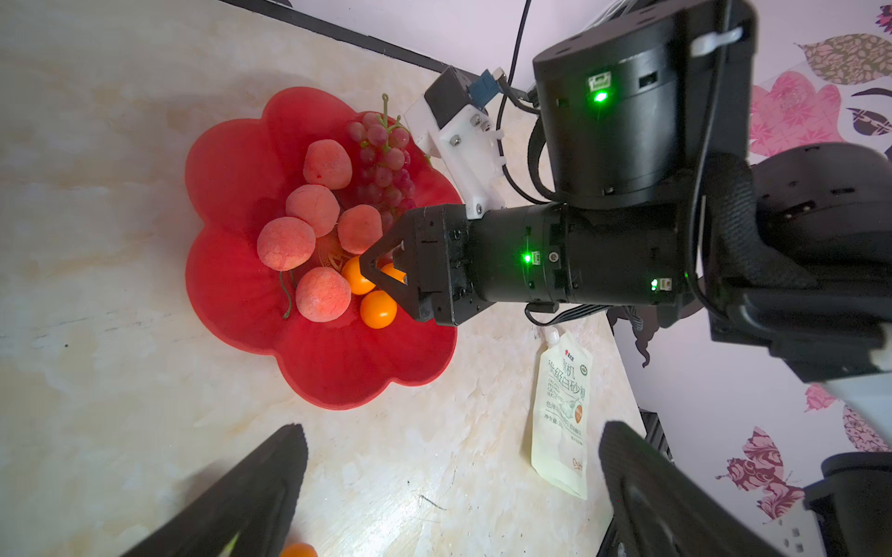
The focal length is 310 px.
**Question:** To withdraw sideways from the orange located at column 379, row 306, should the gripper move to the left or to the right?
**Answer:** right

**Question:** Hey, are your fingertips off to the right of the red bowl located at column 339, row 358?
**Answer:** yep

